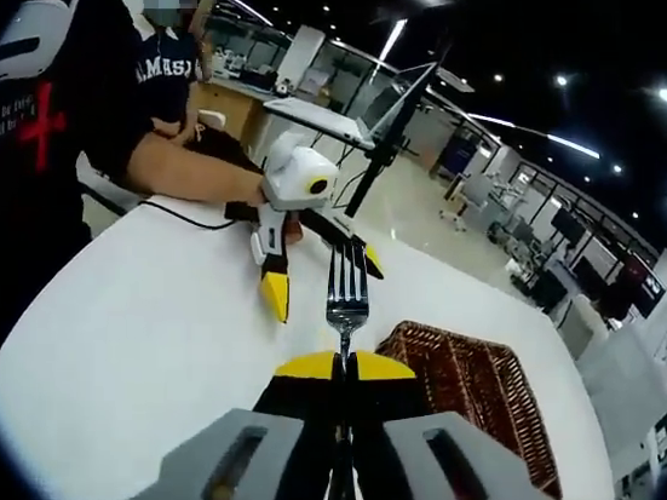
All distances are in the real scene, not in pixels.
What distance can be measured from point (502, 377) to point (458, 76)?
18.279 feet

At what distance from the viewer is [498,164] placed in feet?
15.849

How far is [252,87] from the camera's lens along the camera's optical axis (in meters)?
1.691

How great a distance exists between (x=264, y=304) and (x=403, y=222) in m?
2.954

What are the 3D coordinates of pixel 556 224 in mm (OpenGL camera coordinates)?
(3352, 334, -2751)

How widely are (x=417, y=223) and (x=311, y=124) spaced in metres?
2.978

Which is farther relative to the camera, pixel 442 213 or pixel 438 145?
pixel 438 145

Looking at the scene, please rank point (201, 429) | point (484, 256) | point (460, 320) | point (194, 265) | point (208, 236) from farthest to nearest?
point (484, 256) > point (460, 320) > point (208, 236) > point (194, 265) > point (201, 429)

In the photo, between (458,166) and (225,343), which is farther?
(458,166)

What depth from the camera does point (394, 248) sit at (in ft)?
1.761

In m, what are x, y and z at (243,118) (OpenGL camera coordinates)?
(-0.674, 0.971, -1.634)

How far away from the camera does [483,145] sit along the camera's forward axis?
15.692ft

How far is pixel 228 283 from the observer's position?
283 millimetres

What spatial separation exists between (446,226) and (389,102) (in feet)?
11.838

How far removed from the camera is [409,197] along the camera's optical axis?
3.902 meters

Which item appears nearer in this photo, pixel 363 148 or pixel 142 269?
pixel 142 269

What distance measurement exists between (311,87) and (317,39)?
125.8 centimetres

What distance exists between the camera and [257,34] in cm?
420.4

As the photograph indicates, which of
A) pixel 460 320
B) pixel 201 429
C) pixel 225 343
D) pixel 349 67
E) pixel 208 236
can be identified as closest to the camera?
pixel 201 429

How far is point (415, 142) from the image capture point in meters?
5.165

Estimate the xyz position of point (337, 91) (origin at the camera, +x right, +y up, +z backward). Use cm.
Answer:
(6.2, 362.8, -505.4)

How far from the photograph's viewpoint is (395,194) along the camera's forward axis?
3.722 metres

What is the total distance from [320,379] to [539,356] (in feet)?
2.274
